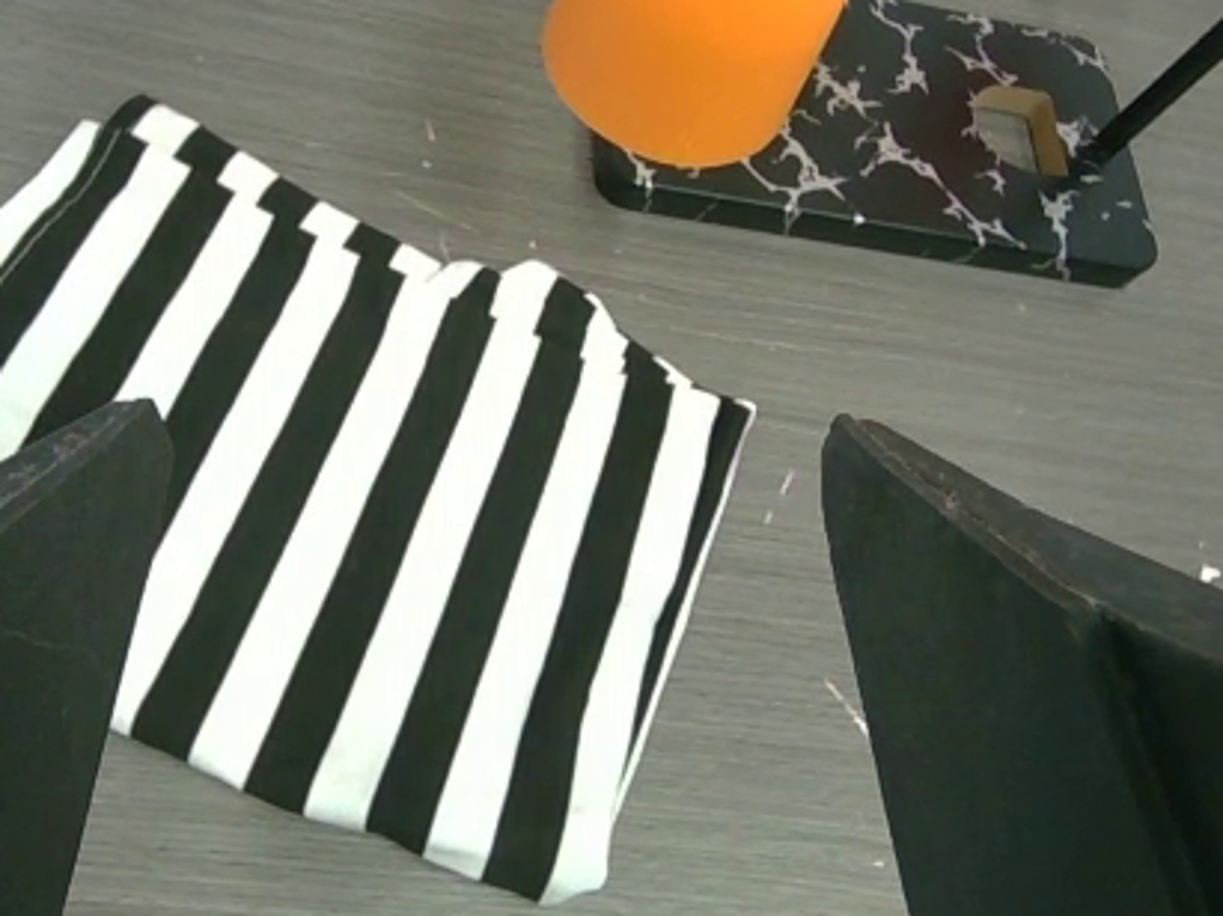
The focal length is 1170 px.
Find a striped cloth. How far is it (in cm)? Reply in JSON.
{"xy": [444, 495], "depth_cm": 40.8}
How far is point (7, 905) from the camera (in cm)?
10.3
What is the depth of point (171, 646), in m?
0.36
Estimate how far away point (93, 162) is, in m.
0.44
